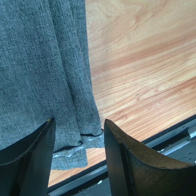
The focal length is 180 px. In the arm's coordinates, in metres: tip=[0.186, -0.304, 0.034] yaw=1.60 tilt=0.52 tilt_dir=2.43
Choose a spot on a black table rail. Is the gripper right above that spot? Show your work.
Black table rail: at (191, 124)
Going straight down, the gripper lands at: (71, 111)
Error right in the picture ≈ 0.199 m
Error up in the picture ≈ -0.074 m
Picture right, in the arm's axes = (cos(yaw), sin(yaw)) = (cos(1.60), sin(1.60)) = (-0.029, 1.000)
Picture up, in the arm's axes = (-sin(yaw), cos(yaw)) = (-1.000, -0.029)
Move = error right × picture right + error up × picture up = 0.199 × (-0.029, 1.000) + (-0.074) × (-1.000, -0.029) = (0.068, 0.201) m
New position = tip + move = (0.186, -0.304) + (0.068, 0.201) = (0.254, -0.103) m
Length of the move = √(0.068² + 0.201²) = 0.212 m
Lined up (within 0.02 m)? 0.212 ≥ 0.02, so no
